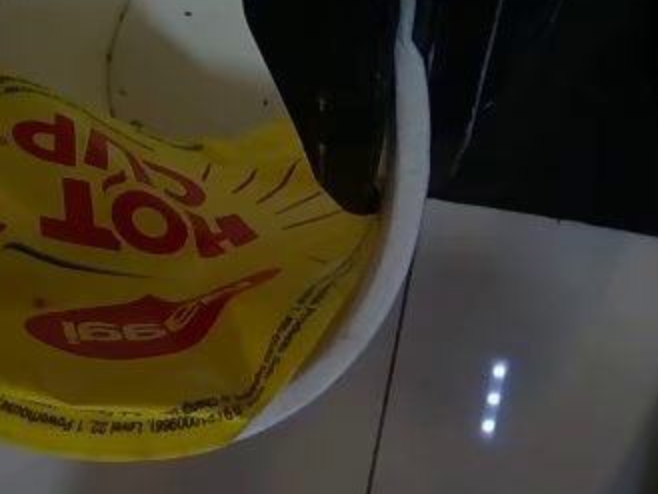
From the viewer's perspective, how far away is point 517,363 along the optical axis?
0.695m

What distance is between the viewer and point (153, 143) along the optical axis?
0.168 meters

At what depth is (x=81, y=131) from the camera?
160mm

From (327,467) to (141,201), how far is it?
1.932 feet

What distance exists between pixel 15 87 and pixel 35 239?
4.8cm

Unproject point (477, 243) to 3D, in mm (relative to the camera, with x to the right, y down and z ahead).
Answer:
(125, -2, 683)

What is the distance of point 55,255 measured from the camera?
0.423 feet

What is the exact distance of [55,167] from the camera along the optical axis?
0.486 feet

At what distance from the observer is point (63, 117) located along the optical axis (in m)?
0.161

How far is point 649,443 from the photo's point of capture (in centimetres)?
70.4

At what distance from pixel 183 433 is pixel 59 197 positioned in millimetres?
68

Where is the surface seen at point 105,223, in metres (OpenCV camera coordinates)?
(-0.040, -0.004, 0.142)

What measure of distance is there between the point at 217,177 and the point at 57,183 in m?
0.035

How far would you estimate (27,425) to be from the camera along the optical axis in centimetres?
8.9

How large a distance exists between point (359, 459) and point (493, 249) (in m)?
0.220

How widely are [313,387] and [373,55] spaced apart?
0.139 ft

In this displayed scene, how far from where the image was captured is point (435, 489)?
705mm

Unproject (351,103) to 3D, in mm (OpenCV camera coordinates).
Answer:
(2, -14, 76)
